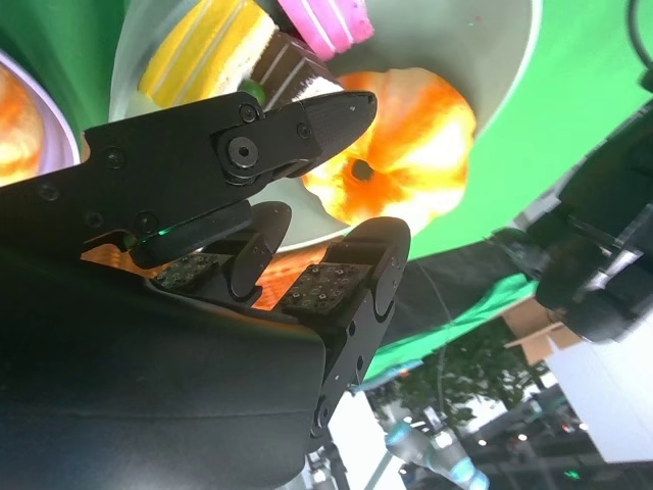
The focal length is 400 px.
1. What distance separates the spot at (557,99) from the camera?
0.445 meters
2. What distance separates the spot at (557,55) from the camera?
0.371 meters
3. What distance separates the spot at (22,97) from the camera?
0.182 meters
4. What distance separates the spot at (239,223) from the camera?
0.084 meters
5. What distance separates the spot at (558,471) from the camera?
4.804 meters
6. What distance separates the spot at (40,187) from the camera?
0.060 meters
